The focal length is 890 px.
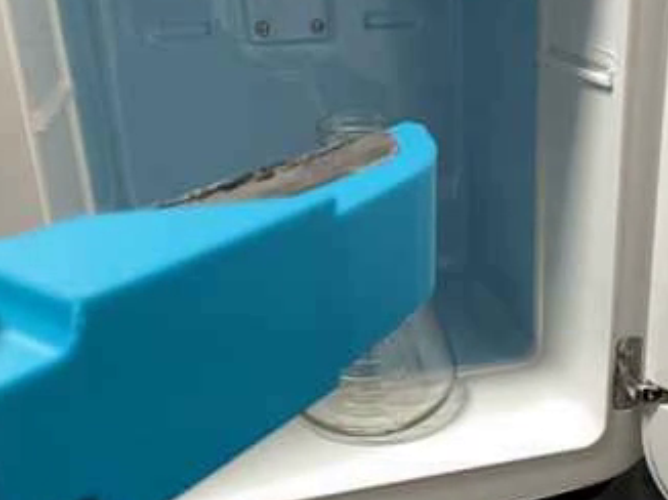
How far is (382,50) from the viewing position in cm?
51.4

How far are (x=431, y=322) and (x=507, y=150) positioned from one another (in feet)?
0.369

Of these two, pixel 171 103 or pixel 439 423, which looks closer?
pixel 439 423

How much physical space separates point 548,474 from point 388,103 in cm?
24.1

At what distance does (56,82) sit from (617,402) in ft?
0.860

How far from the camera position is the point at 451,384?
0.414m

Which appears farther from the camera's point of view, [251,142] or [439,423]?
[251,142]

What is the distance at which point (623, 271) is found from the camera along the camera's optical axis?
0.356m

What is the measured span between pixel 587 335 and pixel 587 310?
12 millimetres

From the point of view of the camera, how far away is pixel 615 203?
346 mm

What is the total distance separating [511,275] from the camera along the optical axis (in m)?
0.477

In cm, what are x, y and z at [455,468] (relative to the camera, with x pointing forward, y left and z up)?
(38.0, -5.2, -9.4)

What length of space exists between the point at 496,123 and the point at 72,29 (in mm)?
220

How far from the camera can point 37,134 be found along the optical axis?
1.025 feet

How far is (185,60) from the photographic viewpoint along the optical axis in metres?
0.500

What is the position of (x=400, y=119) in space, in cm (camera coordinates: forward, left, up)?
(53.0, -4.0, 7.8)

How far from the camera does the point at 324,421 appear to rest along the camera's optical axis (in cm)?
40.8

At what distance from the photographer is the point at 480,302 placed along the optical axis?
515 millimetres

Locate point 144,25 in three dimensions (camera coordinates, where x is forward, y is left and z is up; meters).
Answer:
(0.490, 0.098, 0.118)

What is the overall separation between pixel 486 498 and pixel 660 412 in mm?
85

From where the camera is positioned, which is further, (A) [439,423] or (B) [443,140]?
(B) [443,140]
